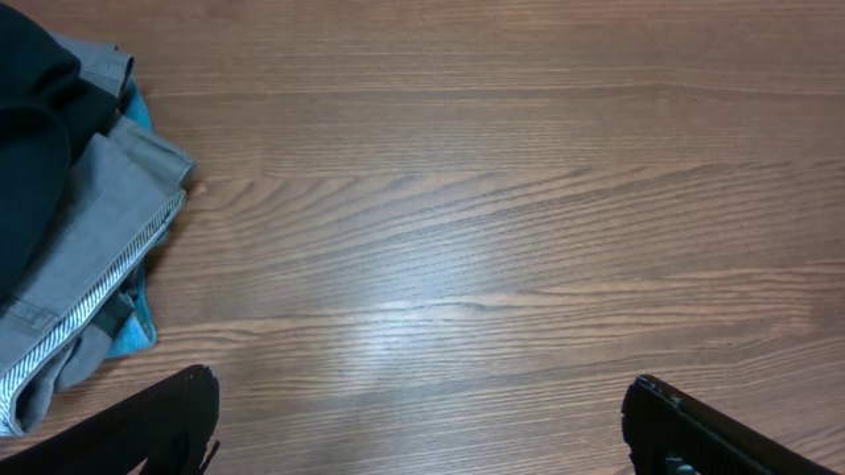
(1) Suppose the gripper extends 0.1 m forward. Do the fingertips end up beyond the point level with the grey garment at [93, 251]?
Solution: no
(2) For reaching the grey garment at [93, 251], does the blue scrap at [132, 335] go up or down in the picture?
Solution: up
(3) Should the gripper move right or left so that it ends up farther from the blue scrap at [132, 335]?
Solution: right
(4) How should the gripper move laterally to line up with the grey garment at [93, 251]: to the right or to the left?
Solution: left
